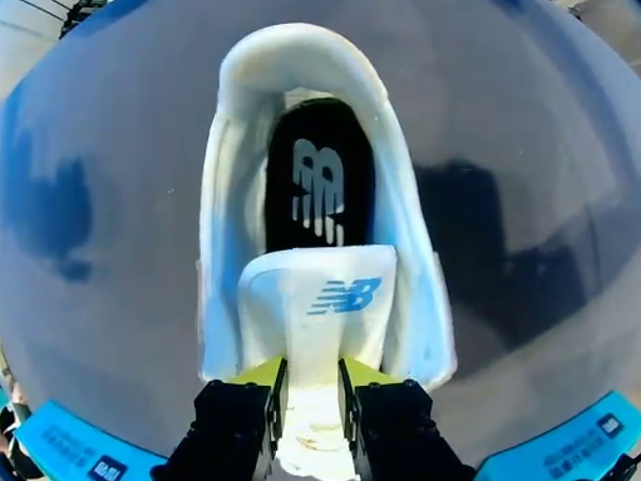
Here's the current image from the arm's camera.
Not the pixel distance, the real one: how far is the black insole located at <316, 188> from point <171, 53> (centimetres)? Format: JSON
=> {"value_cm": 19.9}
Which is closer to the camera if you compare point <171, 53> and the black insole located at <316, 188>? Format: JSON
=> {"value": "black insole located at <316, 188>"}
Between point <132, 78> and point <149, 417>, which is further from where the shot was taken? Format: JSON
=> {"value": "point <149, 417>"}
